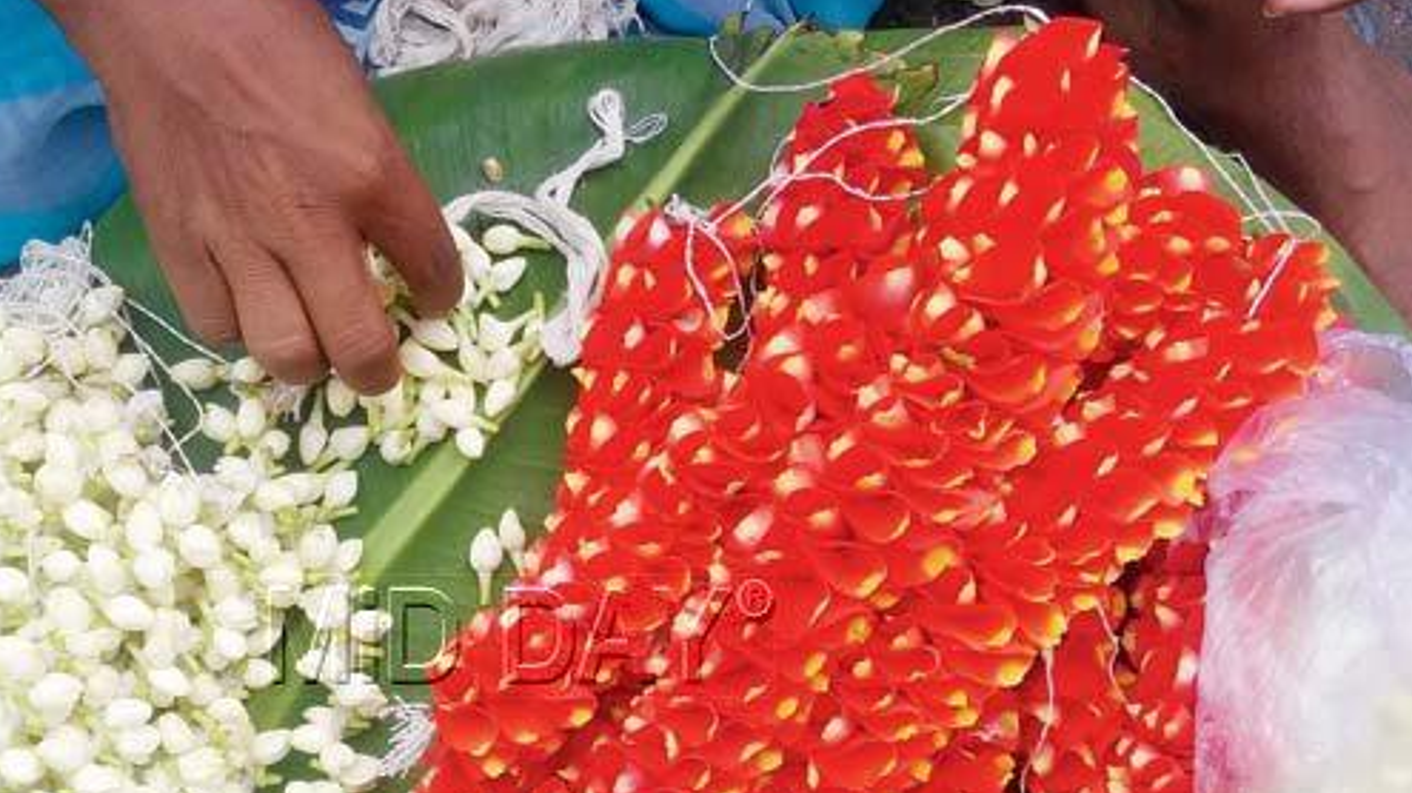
- Report the depth value at the red flower garland at (868, 594). I need it in centimeters. Tell me briefly.
- I'd say 94.1 centimeters.
- Find the depth of the coiled white string at (566, 218). I need it in centimeters. Tell me briefly.
- Close to 106.3 centimeters.
